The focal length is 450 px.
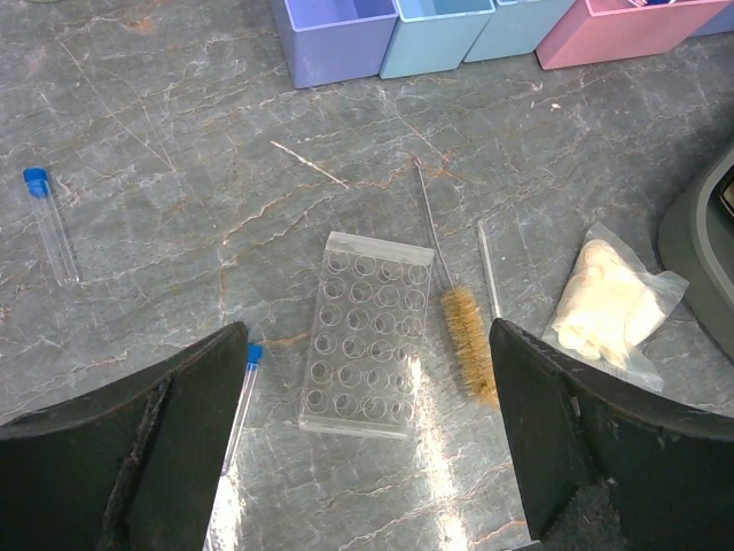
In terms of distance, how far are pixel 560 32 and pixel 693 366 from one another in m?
0.308

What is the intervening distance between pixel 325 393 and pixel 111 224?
19.2 centimetres

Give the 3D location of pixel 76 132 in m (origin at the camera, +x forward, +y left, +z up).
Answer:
(0.319, 0.214, 0.104)

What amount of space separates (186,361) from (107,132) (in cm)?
29.2

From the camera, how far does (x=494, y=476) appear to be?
13.26 inches

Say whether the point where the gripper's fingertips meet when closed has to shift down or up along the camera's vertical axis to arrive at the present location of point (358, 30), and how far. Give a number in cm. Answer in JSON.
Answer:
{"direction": "up", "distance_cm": 18.7}

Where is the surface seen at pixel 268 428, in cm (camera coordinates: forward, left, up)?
(31.1, 7.3, -10.5)

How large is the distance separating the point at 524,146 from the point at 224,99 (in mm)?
253

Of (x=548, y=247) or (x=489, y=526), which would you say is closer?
(x=489, y=526)

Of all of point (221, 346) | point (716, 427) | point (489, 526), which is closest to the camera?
point (716, 427)

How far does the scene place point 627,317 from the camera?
35.7cm

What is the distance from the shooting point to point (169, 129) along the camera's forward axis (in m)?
0.333

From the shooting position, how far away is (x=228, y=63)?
13.81 inches

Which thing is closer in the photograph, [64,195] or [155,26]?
[64,195]

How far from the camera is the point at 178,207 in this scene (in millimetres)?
325

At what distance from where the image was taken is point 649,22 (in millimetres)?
371

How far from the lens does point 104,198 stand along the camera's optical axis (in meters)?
0.316

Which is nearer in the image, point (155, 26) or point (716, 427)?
point (716, 427)

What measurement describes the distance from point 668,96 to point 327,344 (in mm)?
407

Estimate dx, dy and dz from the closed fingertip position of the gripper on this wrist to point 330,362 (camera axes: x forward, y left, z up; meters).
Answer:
(0.174, 0.029, -0.042)

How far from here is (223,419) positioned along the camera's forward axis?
0.124 meters

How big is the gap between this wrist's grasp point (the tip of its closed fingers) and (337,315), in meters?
0.183

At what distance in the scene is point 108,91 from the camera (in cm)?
32.9

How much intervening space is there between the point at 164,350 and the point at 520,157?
0.322m

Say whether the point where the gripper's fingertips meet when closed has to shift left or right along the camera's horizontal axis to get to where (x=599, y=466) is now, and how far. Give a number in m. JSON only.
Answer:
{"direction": "right", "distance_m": 0.041}

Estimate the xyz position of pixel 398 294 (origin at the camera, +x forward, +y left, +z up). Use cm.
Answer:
(33.7, -1.9, -1.3)

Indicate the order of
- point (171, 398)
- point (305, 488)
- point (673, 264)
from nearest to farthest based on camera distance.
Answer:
point (171, 398), point (305, 488), point (673, 264)
